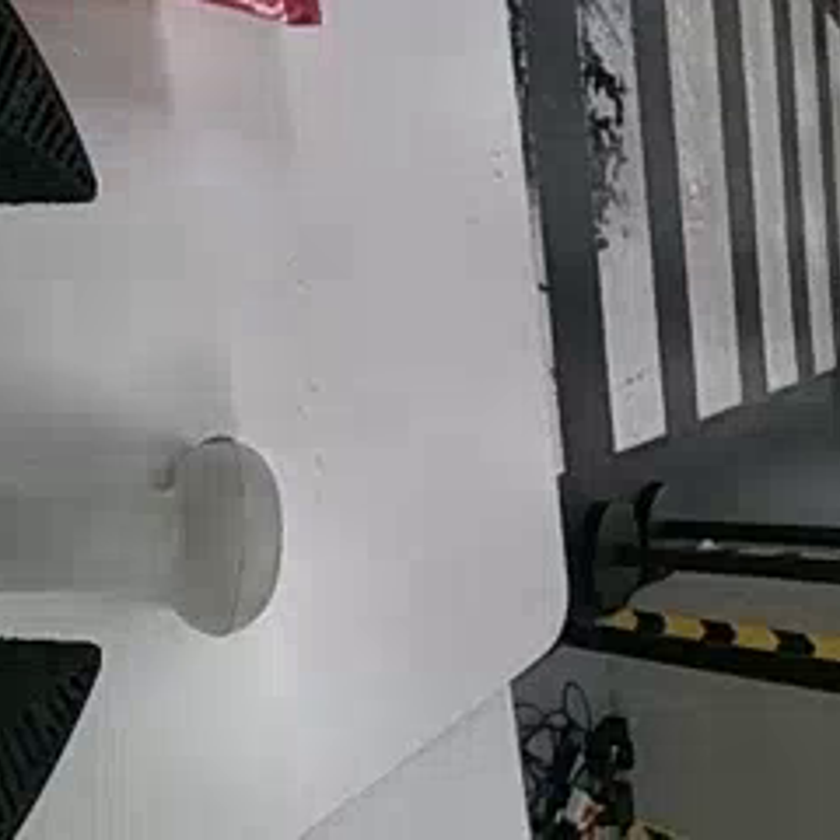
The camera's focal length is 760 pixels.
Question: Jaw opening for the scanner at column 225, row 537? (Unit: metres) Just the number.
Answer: 0.033

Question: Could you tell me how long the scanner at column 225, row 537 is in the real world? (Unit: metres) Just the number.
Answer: 0.065

